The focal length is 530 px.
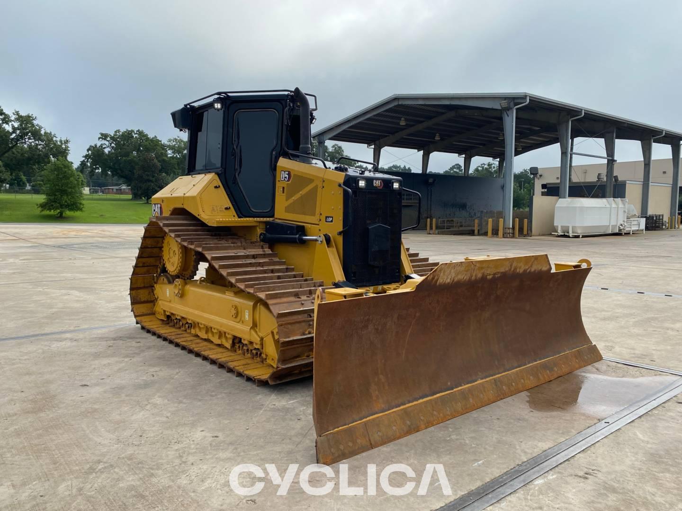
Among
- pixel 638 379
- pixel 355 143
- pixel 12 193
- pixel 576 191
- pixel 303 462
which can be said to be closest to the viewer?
pixel 303 462

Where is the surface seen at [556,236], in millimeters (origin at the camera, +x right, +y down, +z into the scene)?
(11435, -992, 28234)

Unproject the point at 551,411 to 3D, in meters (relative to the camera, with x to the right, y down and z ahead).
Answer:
(1.69, 1.25, 4.25)

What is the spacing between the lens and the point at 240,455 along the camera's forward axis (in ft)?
11.4

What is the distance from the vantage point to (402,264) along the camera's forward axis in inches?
239

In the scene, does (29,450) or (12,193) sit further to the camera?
(12,193)

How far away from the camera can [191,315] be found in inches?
246

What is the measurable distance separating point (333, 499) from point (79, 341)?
4563 millimetres

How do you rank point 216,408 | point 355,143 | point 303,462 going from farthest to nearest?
1. point 355,143
2. point 216,408
3. point 303,462

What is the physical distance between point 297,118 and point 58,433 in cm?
394

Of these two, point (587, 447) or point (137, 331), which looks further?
point (137, 331)

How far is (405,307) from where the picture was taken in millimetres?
4000

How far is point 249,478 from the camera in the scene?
317cm

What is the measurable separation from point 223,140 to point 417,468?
432cm

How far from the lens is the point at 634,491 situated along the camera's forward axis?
3072 mm

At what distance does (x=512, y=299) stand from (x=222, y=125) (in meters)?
3.73

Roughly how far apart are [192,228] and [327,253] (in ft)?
5.87

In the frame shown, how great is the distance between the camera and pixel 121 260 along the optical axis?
14914 mm

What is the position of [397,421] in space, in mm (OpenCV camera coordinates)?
(401, 1175, 3770)

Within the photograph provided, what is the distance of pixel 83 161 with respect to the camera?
76.6m

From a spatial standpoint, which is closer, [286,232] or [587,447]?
[587,447]

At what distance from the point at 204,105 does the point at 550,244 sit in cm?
1979

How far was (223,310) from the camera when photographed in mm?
5633
